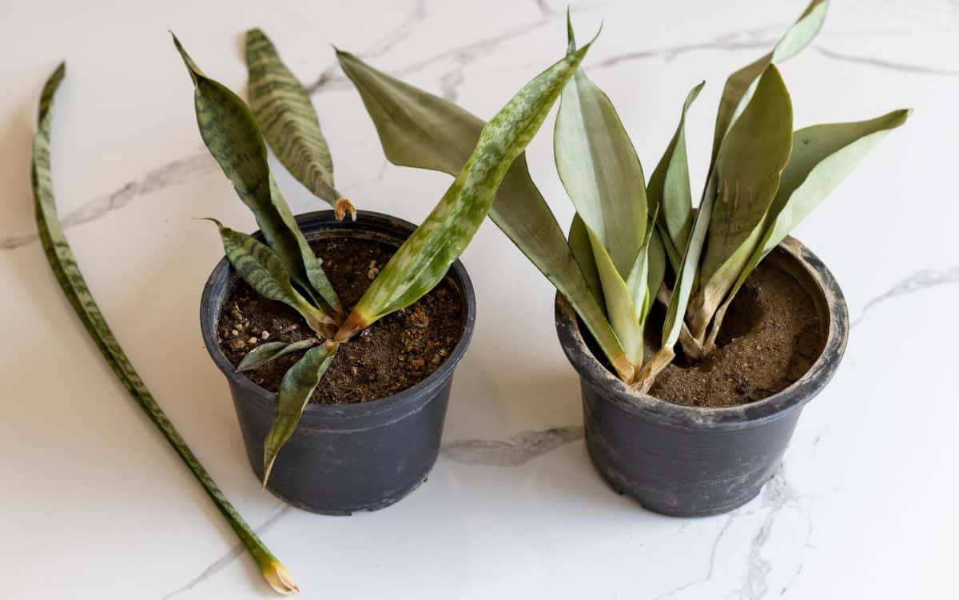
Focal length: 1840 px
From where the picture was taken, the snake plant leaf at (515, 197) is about 981 millimeters away.
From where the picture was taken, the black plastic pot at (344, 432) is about 976 millimeters away.
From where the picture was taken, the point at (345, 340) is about 1002 millimeters away.
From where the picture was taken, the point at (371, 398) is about 979 millimeters away.
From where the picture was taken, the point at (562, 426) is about 1094 millimeters away.
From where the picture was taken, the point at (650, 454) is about 1001 millimeters away.
